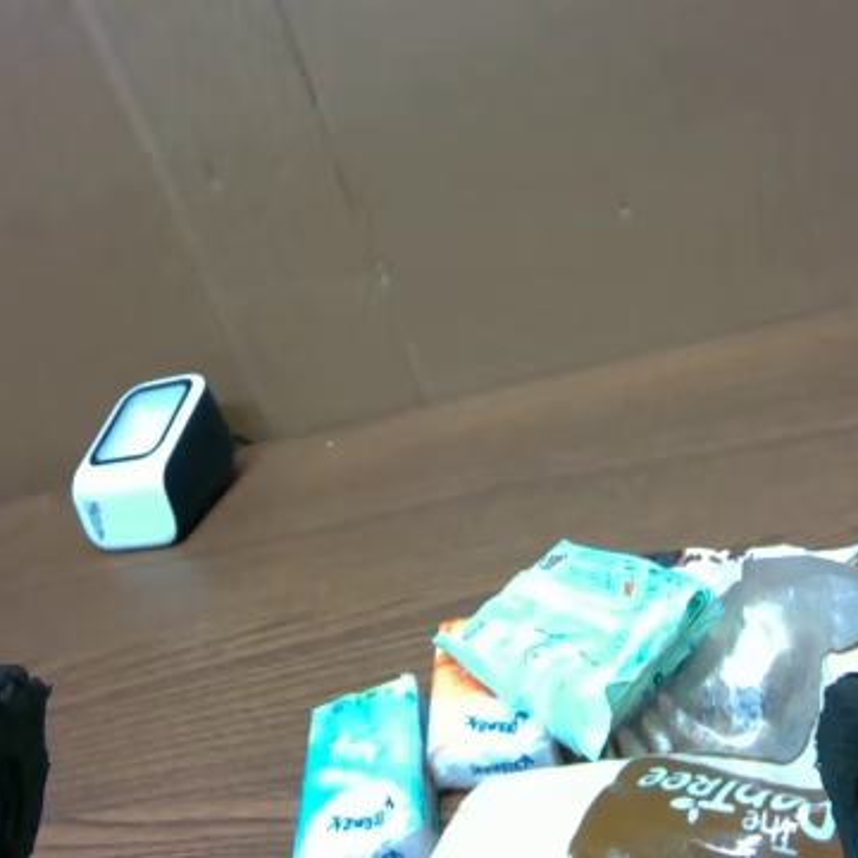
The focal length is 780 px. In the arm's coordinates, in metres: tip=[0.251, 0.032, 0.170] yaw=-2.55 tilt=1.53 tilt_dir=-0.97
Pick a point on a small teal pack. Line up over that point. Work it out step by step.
Small teal pack: at (370, 799)
Where the gripper would land: below the image
Gap right in the image ≈ -0.082 m
Gap up in the image ≈ 0.122 m
Image right, in the arm's axes = (cos(yaw), sin(yaw)) = (cos(-2.55), sin(-2.55)) = (-0.830, -0.558)
Image up, in the arm's axes = (-sin(yaw), cos(yaw)) = (0.558, -0.830)
Move = gap right × image right + gap up × image up = -0.082 × (-0.830, -0.558) + 0.122 × (0.558, -0.830) = (0.136, -0.056) m
New position = tip + move = (0.251, 0.032) + (0.136, -0.056) = (0.387, -0.024) m
Distance to move = √(0.136² + (-0.056)²) = 0.147 m
Lined up before the move (within 0.02 m)? 0.147 ≥ 0.02, so no
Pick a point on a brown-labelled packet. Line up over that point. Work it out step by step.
Brown-labelled packet: at (678, 809)
Where the gripper would land: below the image
Gap right in the image ≈ 0.025 m
Gap up in the image ≈ 0.064 m
Image right, in the arm's axes = (cos(yaw), sin(yaw)) = (cos(-2.55), sin(-2.55)) = (-0.830, -0.558)
Image up, in the arm's axes = (-sin(yaw), cos(yaw)) = (0.558, -0.830)
Move = gap right × image right + gap up × image up = 0.025 × (-0.830, -0.558) + 0.064 × (0.558, -0.830) = (0.015, -0.067) m
New position = tip + move = (0.251, 0.032) + (0.015, -0.067) = (0.266, -0.035) m
Distance to move = √(0.015² + (-0.067)²) = 0.069 m
Lined up before the move (within 0.02 m)? 0.069 ≥ 0.02, so no
